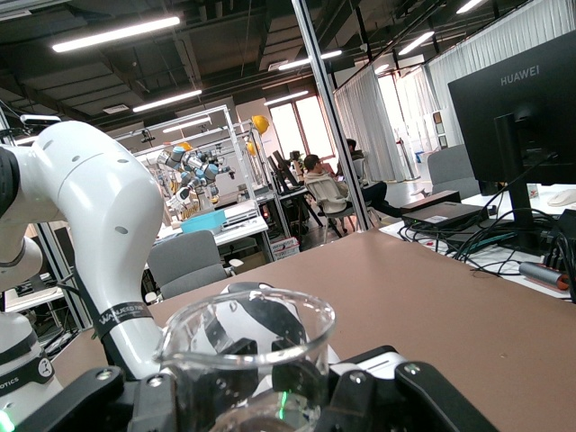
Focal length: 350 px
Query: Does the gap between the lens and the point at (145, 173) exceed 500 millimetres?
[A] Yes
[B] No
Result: [B]
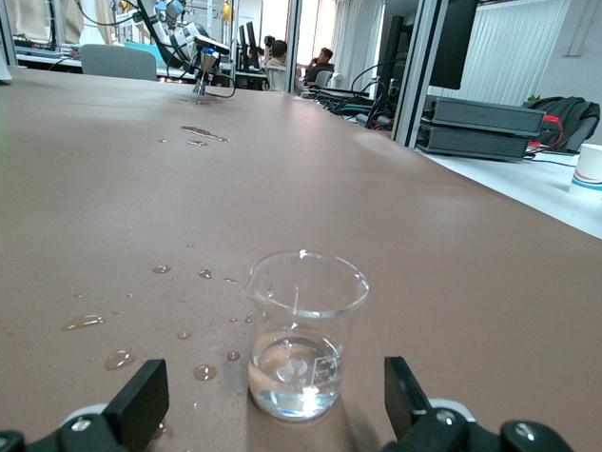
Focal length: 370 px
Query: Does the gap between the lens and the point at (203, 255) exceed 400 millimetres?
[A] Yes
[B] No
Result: [B]
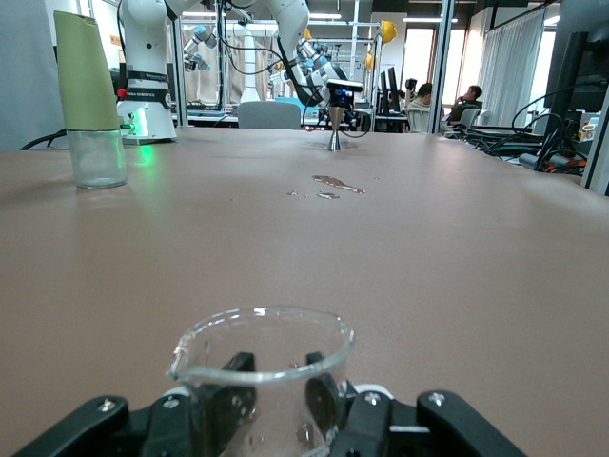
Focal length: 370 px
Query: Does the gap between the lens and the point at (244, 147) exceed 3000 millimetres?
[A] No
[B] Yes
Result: [A]
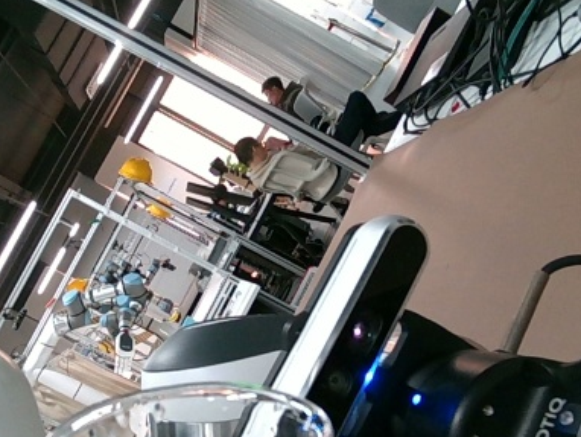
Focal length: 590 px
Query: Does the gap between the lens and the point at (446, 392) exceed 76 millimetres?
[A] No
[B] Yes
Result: [B]
